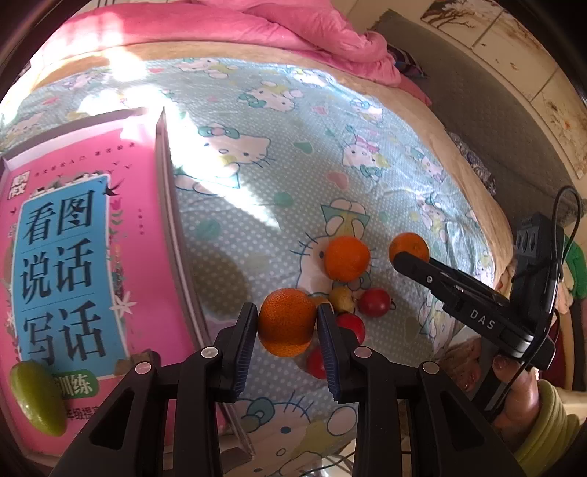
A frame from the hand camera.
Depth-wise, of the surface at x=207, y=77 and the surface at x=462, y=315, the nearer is the surface at x=462, y=315.
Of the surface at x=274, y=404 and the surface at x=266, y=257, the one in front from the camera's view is the surface at x=274, y=404.
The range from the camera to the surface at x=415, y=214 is 29 centimetres.
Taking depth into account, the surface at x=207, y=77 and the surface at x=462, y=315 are 43 centimetres apart.
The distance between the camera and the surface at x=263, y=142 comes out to 24 centimetres.
